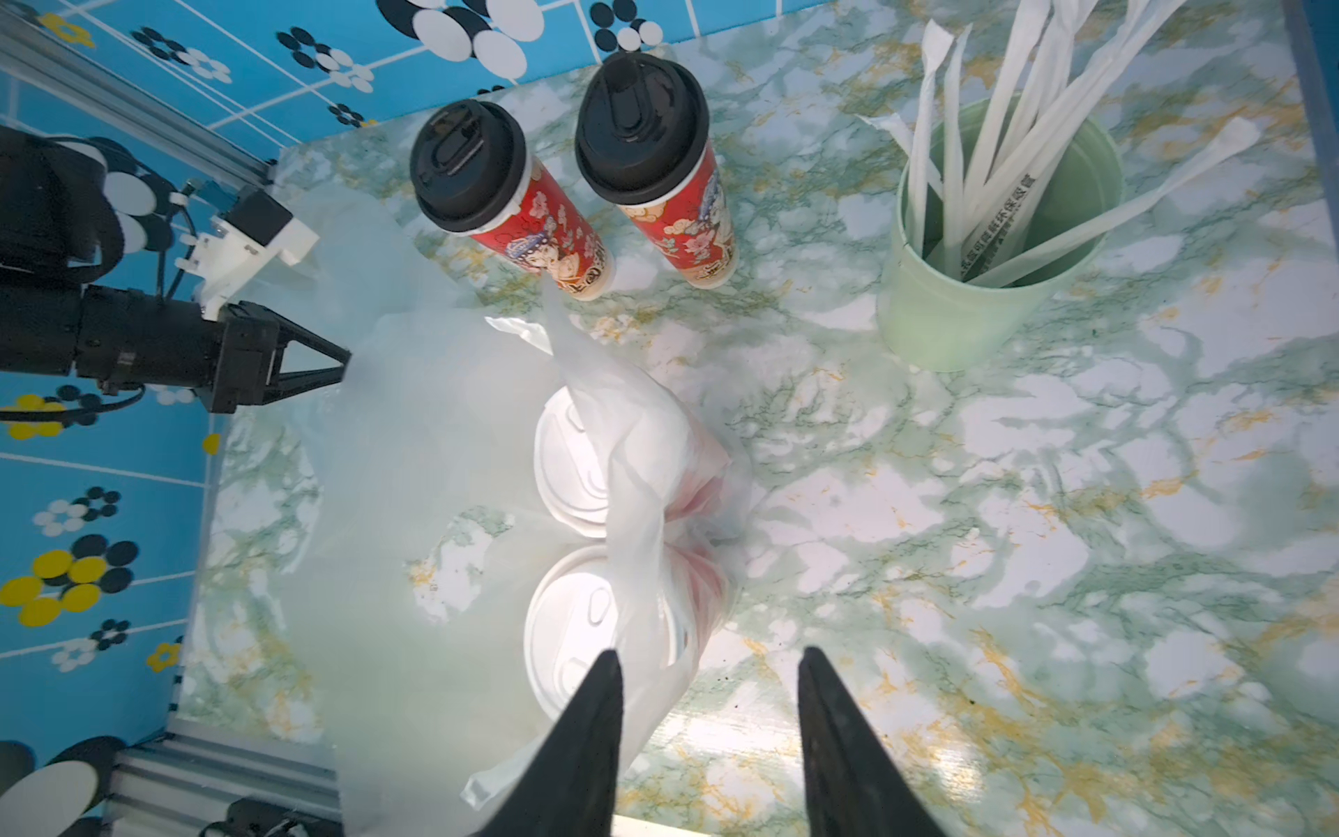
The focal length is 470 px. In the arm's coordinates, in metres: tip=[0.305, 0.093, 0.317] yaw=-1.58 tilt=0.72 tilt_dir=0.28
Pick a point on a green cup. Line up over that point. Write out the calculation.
Green cup: at (946, 323)
Spot straight below the gripper: (787, 562)
Gap right in the image ≈ 0.105 m
Gap up in the image ≈ 0.140 m
Image right, in the arm's axes = (cos(yaw), sin(yaw)) = (cos(-1.58), sin(-1.58)) = (-0.009, -1.000)
Image up, in the arm's axes = (-sin(yaw), cos(yaw)) = (1.000, -0.009)
Move = gap right × image right + gap up × image up = 0.105 × (-0.009, -1.000) + 0.140 × (1.000, -0.009) = (0.139, -0.106) m
New position = tip + move = (0.305, 0.093) + (0.139, -0.106) = (0.444, -0.013) m
Length of the move = √(0.139² + (-0.106)²) = 0.175 m
Lined up before the move (within 0.02 m)? 0.175 ≥ 0.02, so no
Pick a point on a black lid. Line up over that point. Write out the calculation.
Black lid: at (644, 117)
Spot straight below the gripper: (787, 562)
Gap right in the image ≈ -0.066 m
Gap up in the image ≈ 0.248 m
Image right, in the arm's axes = (cos(yaw), sin(yaw)) = (cos(-1.58), sin(-1.58)) = (-0.009, -1.000)
Image up, in the arm's axes = (-sin(yaw), cos(yaw)) = (1.000, -0.009)
Move = gap right × image right + gap up × image up = -0.066 × (-0.009, -1.000) + 0.248 × (1.000, -0.009) = (0.249, 0.064) m
New position = tip + move = (0.305, 0.093) + (0.249, 0.064) = (0.554, 0.157) m
Length of the move = √(0.249² + 0.064²) = 0.257 m
Lined up before the move (within 0.02 m)? 0.257 ≥ 0.02, so no
